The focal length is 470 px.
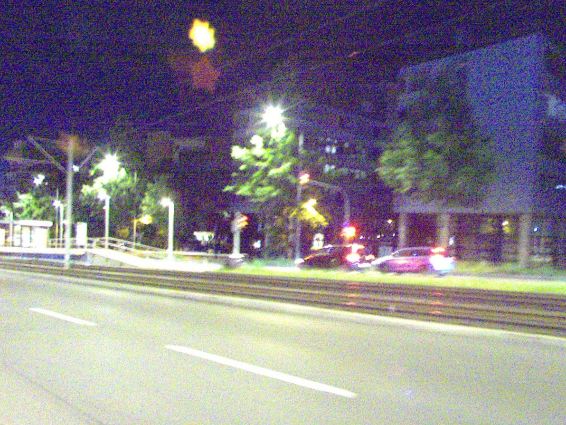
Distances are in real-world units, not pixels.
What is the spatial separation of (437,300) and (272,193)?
1011 inches

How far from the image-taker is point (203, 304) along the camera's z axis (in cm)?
1063

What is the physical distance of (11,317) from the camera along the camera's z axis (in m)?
9.65

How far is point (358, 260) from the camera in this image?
22.6 meters

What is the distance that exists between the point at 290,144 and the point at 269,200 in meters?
5.36

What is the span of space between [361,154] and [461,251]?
24.7 metres

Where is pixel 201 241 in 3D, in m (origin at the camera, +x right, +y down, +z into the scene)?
(-12.14, 4.37, 73.14)

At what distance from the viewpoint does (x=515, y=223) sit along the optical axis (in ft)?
143

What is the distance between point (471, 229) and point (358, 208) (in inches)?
878

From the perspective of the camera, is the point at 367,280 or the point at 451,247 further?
the point at 451,247

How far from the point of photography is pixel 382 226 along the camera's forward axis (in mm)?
72300

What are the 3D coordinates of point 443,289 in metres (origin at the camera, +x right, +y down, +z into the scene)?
(4.73, 2.19, 13.44)

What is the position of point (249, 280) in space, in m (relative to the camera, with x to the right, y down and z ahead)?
(-1.23, 2.46, 17.71)

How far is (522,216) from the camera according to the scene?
42922mm

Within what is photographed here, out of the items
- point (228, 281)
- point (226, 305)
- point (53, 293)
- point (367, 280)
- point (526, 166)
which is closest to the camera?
point (226, 305)

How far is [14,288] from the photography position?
15983 millimetres

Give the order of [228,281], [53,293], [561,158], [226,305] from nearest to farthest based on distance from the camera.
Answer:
[226,305], [53,293], [228,281], [561,158]

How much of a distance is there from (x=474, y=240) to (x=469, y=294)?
3667 cm

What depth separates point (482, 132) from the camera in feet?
94.2

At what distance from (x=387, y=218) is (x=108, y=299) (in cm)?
5785

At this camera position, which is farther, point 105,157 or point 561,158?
point 105,157

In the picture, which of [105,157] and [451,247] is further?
[105,157]

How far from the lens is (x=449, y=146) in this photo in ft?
89.8
